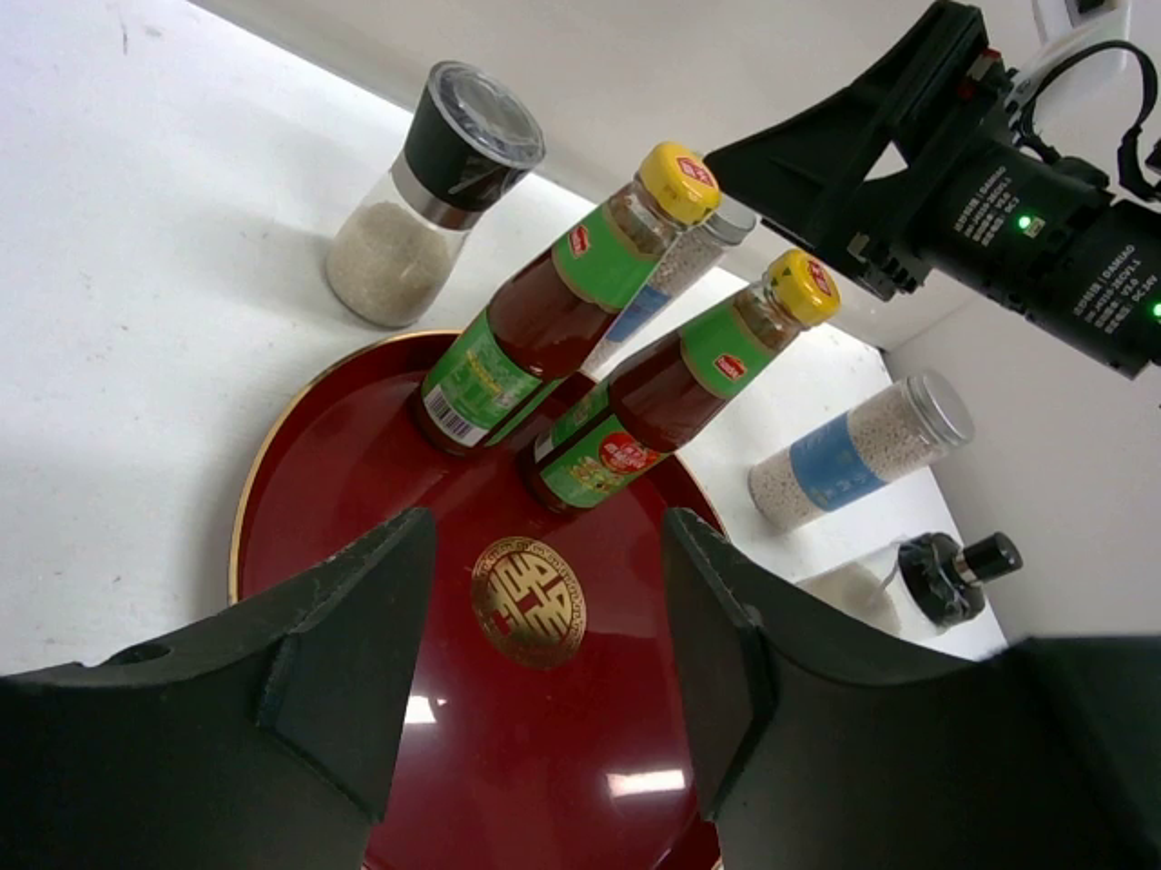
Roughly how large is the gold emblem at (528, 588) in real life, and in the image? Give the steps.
Real span ~ 6.7 cm
Edge pixels: (528, 539), (528, 666)
Span in pixels = 666 - 539 = 127 px
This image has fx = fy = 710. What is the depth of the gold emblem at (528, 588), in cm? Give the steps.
Distance = focal length * real span / span in pixels = 710 * 6.7 / 127 = 37.5 cm
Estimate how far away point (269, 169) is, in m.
0.403
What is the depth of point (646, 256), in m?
0.281
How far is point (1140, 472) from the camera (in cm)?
68.8
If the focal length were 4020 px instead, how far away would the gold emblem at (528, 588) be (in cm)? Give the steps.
Distance = focal length * real span / span in pixels = 4020 * 6.7 / 127 = 212.1 cm
